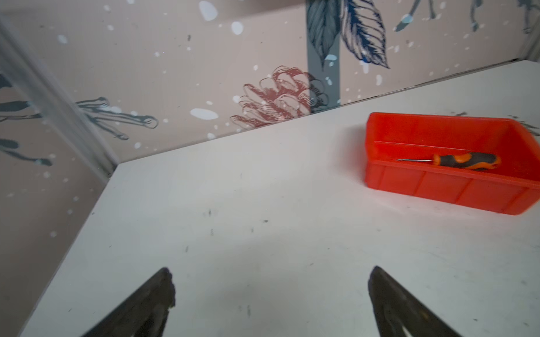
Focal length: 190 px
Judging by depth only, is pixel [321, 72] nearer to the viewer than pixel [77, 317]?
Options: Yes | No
No
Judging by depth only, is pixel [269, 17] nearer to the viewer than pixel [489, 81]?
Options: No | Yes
Yes
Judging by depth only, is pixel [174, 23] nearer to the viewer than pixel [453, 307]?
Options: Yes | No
No
